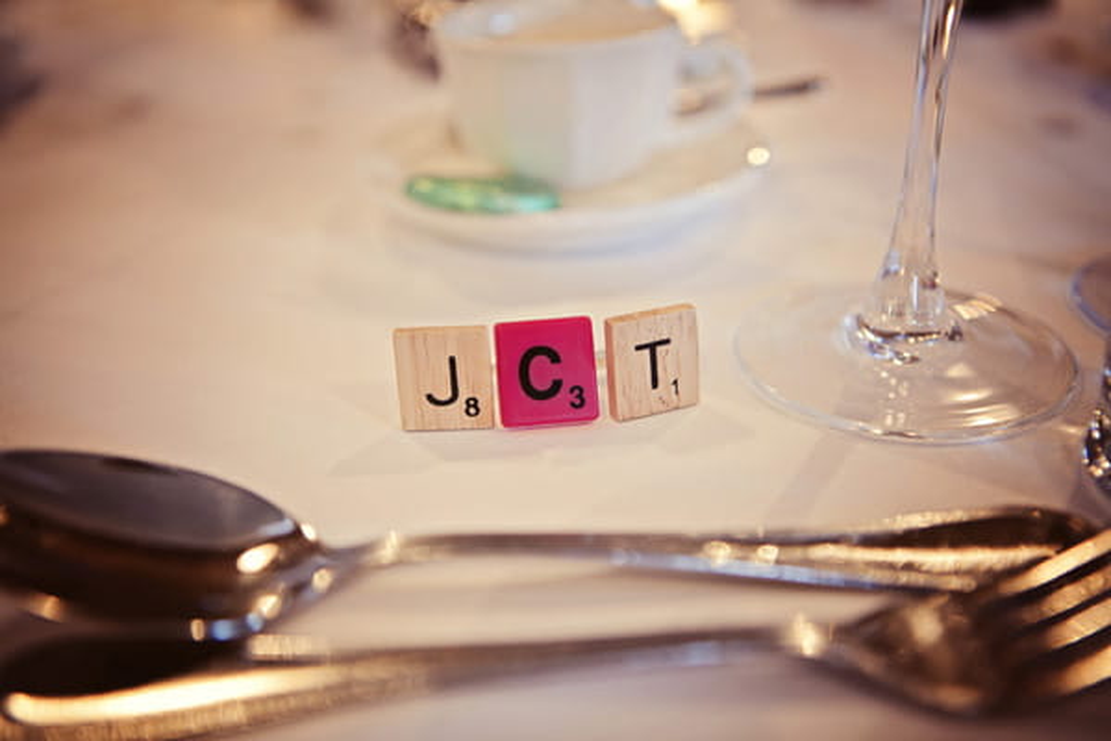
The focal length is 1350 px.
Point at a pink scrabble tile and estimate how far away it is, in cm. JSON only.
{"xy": [547, 371], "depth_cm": 25.5}
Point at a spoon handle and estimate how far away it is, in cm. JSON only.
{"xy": [786, 552], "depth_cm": 21.8}
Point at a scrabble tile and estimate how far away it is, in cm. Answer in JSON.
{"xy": [652, 362], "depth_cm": 25.6}
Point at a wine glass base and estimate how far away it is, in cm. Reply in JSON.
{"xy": [898, 384], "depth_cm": 26.2}
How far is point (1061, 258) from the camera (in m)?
0.315
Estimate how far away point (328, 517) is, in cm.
23.6
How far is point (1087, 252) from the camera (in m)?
0.317
